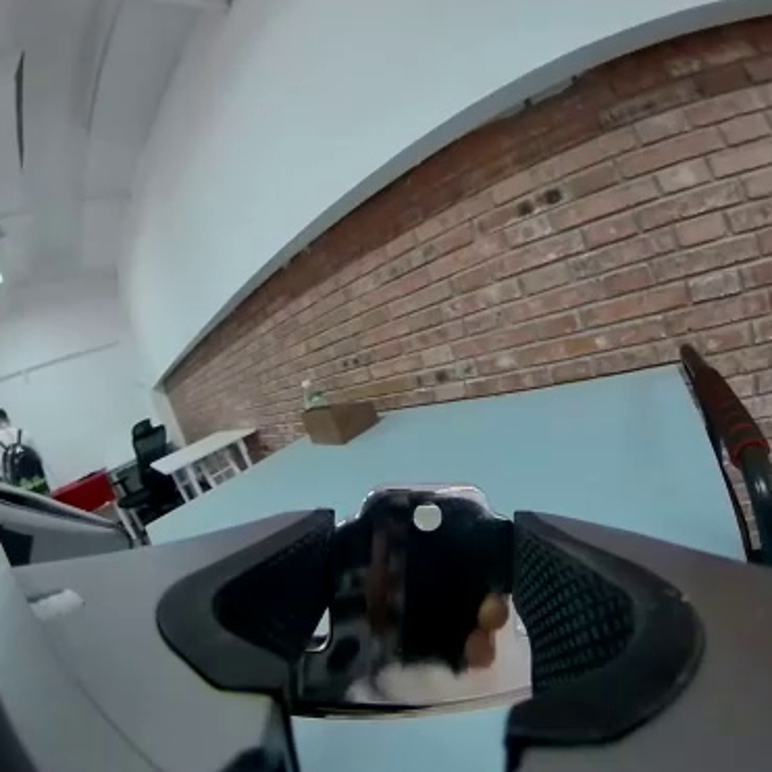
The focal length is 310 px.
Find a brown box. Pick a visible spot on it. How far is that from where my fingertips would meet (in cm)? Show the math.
Where the fingertips would meet: pixel (401, 510), depth ≈ 10.7 cm
Brown box: pixel (331, 425), depth ≈ 88.6 cm
Ahead = object depth - fingertip depth = 88.6 - 10.7 = 77.9 cm
Right of the fingertips ≈ -25.3 cm
Down from the fingertips ≈ 12.9 cm
Straight-line distance = sqrt(ahead^2 + right^2 + down^2) = sqrt(77.9^2 + (-25.3)^2 + 12.9^2) = 82.9 cm
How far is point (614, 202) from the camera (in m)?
0.563
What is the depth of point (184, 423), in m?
3.148
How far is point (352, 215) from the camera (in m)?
0.948
